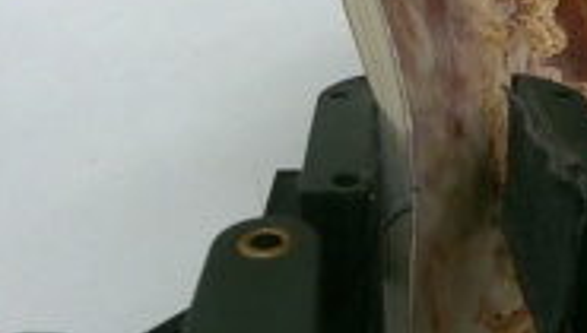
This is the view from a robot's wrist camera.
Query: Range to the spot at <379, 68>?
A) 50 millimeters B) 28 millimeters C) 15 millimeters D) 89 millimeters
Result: D
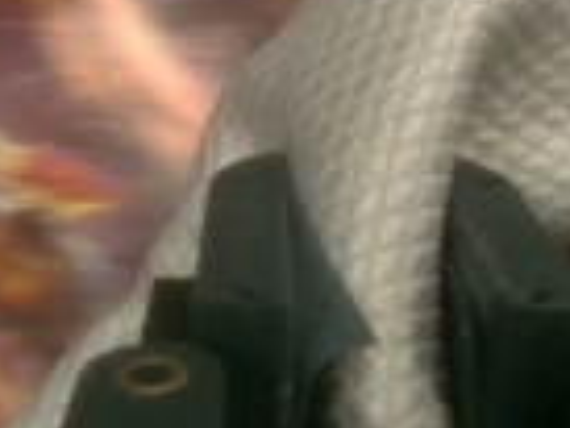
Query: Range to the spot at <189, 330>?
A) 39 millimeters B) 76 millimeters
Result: B
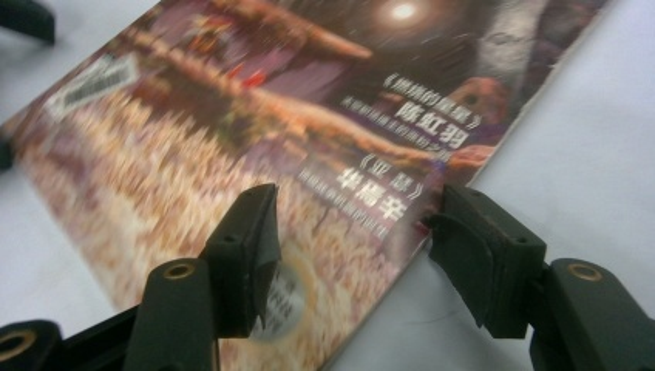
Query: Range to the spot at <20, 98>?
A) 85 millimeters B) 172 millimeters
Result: B
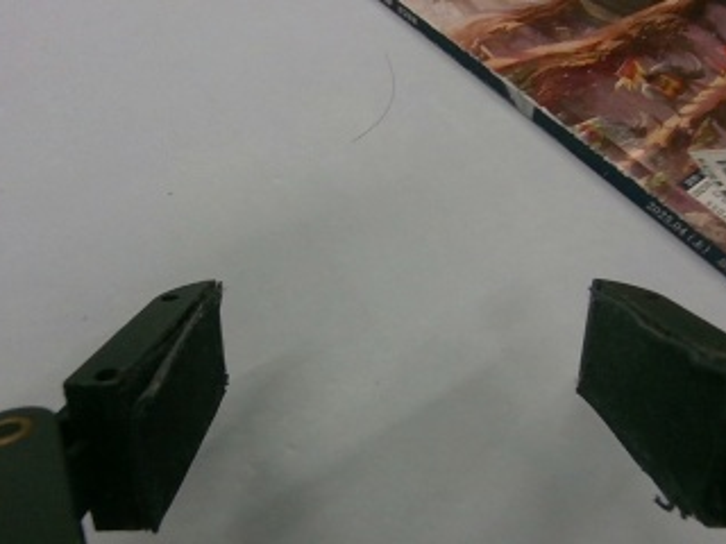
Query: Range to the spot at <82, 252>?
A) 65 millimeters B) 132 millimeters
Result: B
